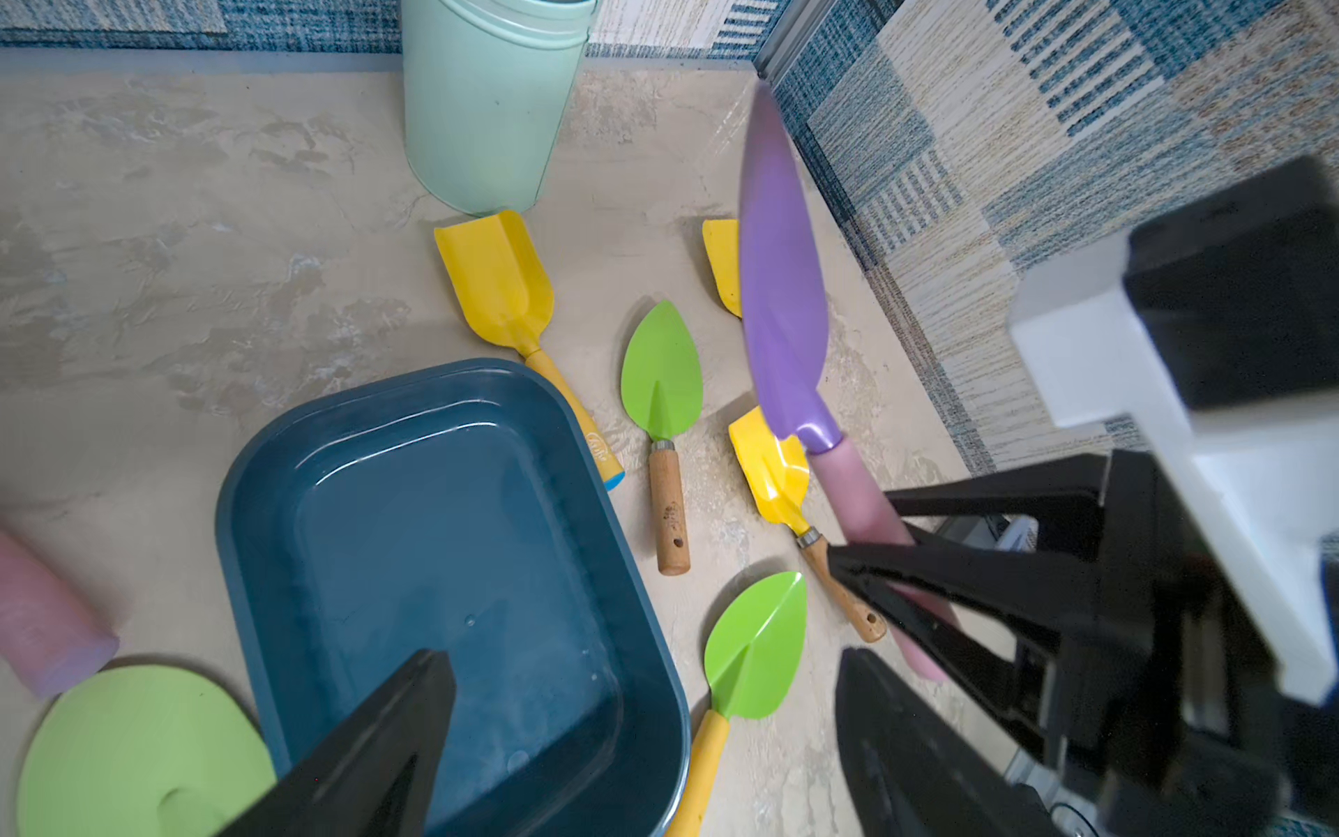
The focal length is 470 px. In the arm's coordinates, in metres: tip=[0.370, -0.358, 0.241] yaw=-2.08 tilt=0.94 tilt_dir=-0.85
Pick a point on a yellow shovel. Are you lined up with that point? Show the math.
Yellow shovel: pixel (774, 463)
Spot straight below the gripper: (497, 636)
Gap right in the picture ~ 0.202 m
Gap up in the picture ~ 0.116 m
Picture right, in the arm's axes = (cos(yaw), sin(yaw)) = (cos(-2.08), sin(-2.08)) = (-0.487, -0.873)
Picture up, in the arm's axes = (-sin(yaw), cos(yaw)) = (0.873, -0.487)
Move = gap right * picture right + gap up * picture up = 0.202 * (-0.487, -0.873) + 0.116 * (0.873, -0.487) = (0.003, -0.233) m
Target = tip + move = (0.370, -0.358) + (0.003, -0.233) = (0.373, -0.591) m
Length of the move = sqrt(0.003**2 + (-0.233)**2) = 0.233 m
Lined up (within 0.02 m)? 0.233 >= 0.02, so no
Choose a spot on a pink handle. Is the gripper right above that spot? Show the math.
Pink handle: pixel (867, 515)
Spot straight below the gripper: (497, 636)
Gap right in the picture ~ 0.091 m
Gap up in the picture ~ 0.040 m
Picture right, in the arm's axes = (cos(yaw), sin(yaw)) = (cos(-2.08), sin(-2.08)) = (-0.487, -0.873)
Picture up, in the arm's axes = (-sin(yaw), cos(yaw)) = (0.873, -0.487)
Move = gap right * picture right + gap up * picture up = 0.091 * (-0.487, -0.873) + 0.040 * (0.873, -0.487) = (-0.009, -0.099) m
Target = tip + move = (0.370, -0.358) + (-0.009, -0.099) = (0.361, -0.457) m
Length of the move = sqrt((-0.009)**2 + (-0.099)**2) = 0.099 m
Lined up (within 0.02 m)? 0.099 >= 0.02, so no
